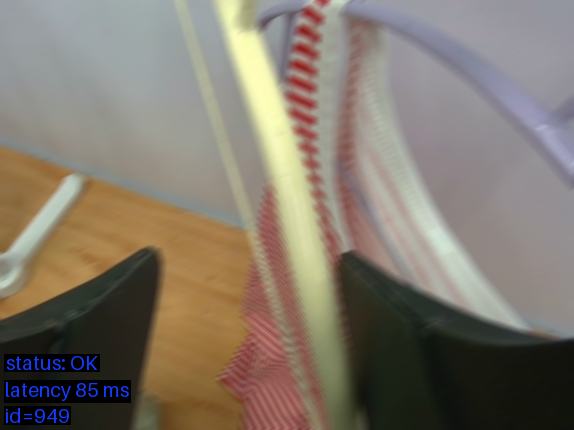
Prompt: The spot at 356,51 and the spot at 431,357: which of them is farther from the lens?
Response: spot at 356,51

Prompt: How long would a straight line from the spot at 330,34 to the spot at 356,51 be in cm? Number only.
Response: 1.6

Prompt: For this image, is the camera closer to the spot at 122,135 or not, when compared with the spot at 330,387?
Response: No.

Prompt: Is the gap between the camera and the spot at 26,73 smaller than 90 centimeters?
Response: Yes.

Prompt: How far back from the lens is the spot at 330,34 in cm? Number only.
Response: 20.0

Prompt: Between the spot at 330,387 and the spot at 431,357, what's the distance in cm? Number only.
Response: 5.6

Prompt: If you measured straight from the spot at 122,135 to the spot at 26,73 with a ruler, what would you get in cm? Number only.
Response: 14.6

